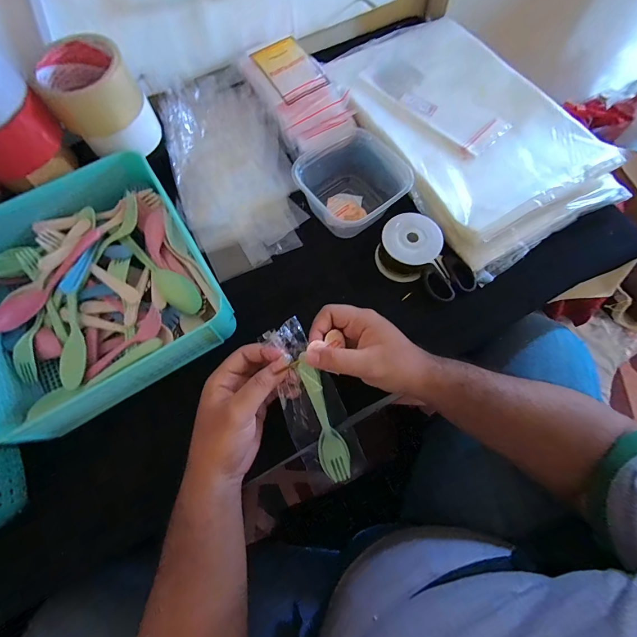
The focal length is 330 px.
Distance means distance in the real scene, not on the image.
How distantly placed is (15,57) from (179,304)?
33.0 cm

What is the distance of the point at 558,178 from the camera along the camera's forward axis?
15.90 inches

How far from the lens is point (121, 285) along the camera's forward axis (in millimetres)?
348

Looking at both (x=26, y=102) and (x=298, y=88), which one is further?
(x=298, y=88)

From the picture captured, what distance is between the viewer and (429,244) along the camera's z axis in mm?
371

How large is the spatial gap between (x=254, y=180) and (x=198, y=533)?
1.329 ft

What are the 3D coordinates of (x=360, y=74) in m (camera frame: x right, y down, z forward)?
(0.059, -0.349, 0.457)

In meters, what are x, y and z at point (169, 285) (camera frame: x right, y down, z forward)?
(-0.166, -0.037, 0.356)

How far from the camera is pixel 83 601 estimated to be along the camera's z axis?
1.152 feet

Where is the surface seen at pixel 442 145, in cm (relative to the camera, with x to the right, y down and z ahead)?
(16.3, -23.0, 43.1)

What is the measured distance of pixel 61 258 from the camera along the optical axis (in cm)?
37.1

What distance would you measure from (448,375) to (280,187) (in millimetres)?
316

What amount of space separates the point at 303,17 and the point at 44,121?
0.38 metres

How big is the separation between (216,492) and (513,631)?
23.3 cm

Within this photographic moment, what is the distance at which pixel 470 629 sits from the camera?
0.25 meters

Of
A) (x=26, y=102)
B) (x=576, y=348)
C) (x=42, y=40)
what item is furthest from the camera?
(x=576, y=348)

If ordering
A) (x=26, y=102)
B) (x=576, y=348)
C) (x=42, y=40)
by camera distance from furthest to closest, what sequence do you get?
(x=576, y=348) > (x=42, y=40) > (x=26, y=102)

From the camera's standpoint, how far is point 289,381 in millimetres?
316

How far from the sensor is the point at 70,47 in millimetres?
324

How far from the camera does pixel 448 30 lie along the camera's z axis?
0.51 m

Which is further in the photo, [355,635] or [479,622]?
[355,635]

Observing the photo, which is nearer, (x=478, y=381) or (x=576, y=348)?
(x=478, y=381)

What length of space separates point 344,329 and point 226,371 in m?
0.12
